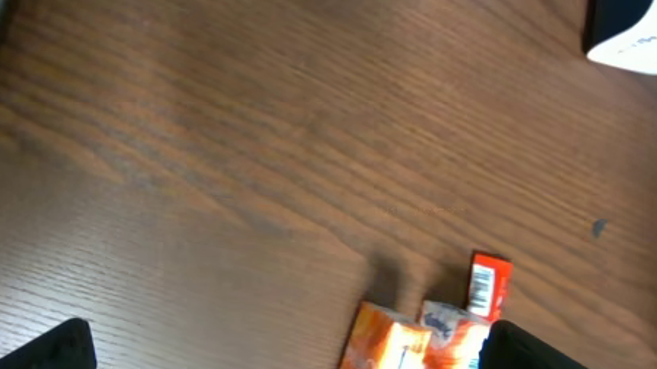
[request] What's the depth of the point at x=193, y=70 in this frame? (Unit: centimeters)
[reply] 27.4 centimeters.
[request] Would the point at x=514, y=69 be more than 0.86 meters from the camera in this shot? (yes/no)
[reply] No.
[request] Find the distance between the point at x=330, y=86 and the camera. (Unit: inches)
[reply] 12.0 inches.
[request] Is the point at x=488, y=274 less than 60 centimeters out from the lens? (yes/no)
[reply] Yes.
